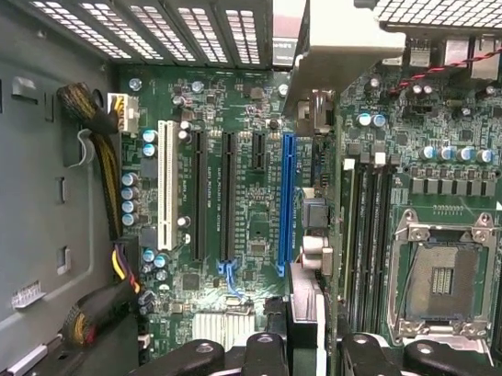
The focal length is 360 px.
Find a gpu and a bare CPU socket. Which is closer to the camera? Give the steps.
Gpu: pixel (306, 299), depth ≈ 12.7 cm
Bare CPU socket: pixel (445, 279), depth ≈ 26.4 cm
Depths: 12.7 < 26.4
Closer: gpu
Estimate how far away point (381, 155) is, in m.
0.234
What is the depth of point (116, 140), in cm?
24.0
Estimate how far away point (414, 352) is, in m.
0.101
